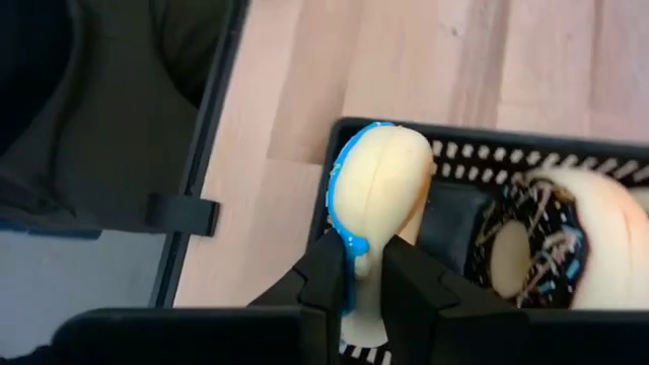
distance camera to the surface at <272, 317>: 36 millimeters
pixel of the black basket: <477, 152>
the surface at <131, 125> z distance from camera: 485 millimeters
